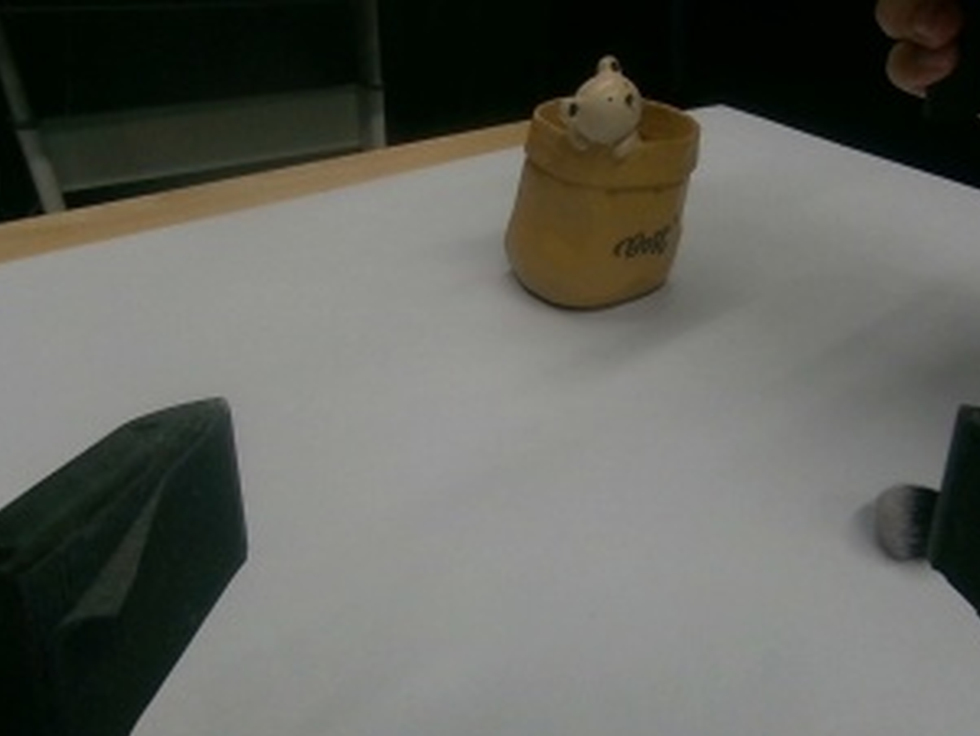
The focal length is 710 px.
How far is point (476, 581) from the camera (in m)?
0.206
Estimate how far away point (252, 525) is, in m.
0.217
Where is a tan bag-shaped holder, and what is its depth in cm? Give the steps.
Pixel: (594, 236)
Endpoints: (523, 185), (679, 219)
Size in pixels = sqrt((679 - 523)^2 + (219 - 185)^2) = 160 px
Real size: about 7.2 cm
Distance from the camera = focal length * real size / size in pixels = 710 * 7.2 / 160 = 31.9 cm
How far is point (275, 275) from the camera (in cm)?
34.1
